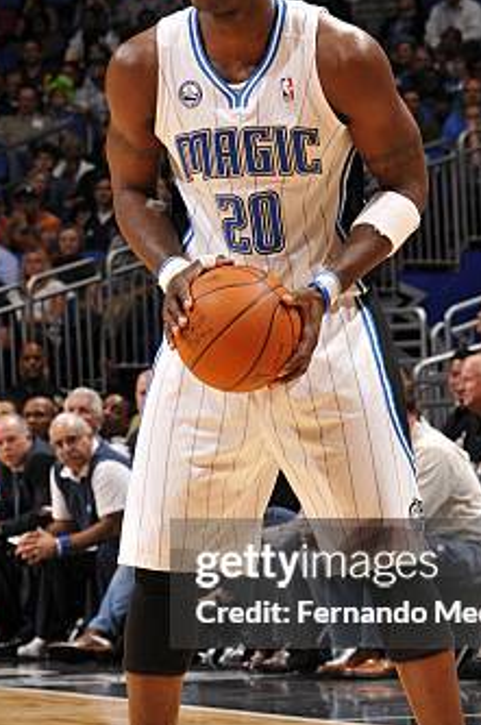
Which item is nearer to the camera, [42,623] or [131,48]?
[131,48]

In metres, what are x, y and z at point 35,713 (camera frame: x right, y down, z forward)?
(-0.76, 1.31, 9.47)

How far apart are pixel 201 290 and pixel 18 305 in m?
11.4

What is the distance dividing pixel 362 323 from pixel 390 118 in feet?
1.49

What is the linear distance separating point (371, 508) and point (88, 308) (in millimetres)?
11182

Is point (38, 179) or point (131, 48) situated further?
point (38, 179)

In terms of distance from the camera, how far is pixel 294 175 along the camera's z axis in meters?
5.55

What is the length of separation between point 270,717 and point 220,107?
3.94m

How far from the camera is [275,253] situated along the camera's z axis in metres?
5.57

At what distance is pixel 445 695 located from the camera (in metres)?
5.51

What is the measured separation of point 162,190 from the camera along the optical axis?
15632 millimetres

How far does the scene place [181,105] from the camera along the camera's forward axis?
18.4 feet

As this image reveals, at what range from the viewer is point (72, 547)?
41.1ft

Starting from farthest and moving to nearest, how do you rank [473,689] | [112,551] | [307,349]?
[112,551], [473,689], [307,349]

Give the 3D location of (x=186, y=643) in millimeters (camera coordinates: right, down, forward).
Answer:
(-125, 645, 5819)

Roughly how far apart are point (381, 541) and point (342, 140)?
0.89m

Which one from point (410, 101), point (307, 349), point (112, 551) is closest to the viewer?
point (307, 349)

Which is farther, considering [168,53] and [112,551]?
[112,551]

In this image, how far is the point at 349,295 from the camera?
5.57 meters

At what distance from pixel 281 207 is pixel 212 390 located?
1.41ft

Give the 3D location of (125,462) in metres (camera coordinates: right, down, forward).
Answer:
(-0.58, 0.50, 12.64)

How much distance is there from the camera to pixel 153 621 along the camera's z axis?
564 centimetres

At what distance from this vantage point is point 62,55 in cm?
2129
